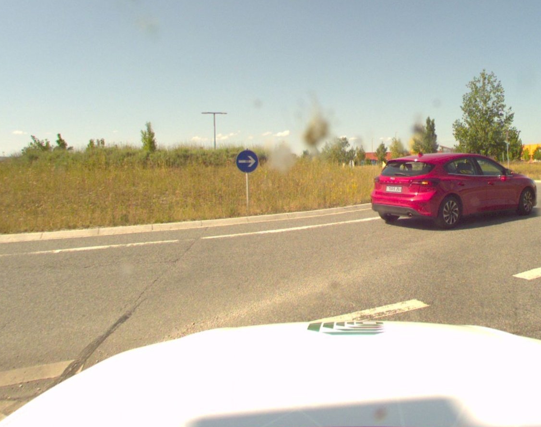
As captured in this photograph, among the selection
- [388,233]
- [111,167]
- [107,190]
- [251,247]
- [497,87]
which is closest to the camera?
[251,247]

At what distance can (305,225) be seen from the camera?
32.0 ft

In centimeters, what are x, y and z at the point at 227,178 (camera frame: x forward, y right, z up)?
(1450, -126, 107)

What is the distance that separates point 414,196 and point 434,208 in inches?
18.3

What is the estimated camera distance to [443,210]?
8456 millimetres

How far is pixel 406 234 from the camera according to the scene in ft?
26.8

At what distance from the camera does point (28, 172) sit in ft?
50.9

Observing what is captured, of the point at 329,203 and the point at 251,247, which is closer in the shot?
the point at 251,247

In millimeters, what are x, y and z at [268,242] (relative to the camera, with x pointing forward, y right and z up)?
(8211, 8, -463)

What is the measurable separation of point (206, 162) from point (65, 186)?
5.47 m

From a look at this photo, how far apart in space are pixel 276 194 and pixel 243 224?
4.06m

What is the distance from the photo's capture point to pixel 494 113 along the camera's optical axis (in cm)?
4650

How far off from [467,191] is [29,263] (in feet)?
24.9

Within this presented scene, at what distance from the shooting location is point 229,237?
8839 millimetres

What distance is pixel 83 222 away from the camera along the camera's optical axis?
35.9 ft

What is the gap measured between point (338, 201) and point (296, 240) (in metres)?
5.02

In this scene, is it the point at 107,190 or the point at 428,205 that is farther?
the point at 107,190

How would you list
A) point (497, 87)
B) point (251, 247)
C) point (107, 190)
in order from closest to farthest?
point (251, 247)
point (107, 190)
point (497, 87)

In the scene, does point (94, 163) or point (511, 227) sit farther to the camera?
point (94, 163)

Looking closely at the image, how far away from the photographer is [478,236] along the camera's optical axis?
7.51 metres

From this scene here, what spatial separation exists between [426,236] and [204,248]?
3.73 meters

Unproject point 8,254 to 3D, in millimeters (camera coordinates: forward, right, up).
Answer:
(8446, -4169, -590)

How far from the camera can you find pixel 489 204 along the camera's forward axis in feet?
30.1
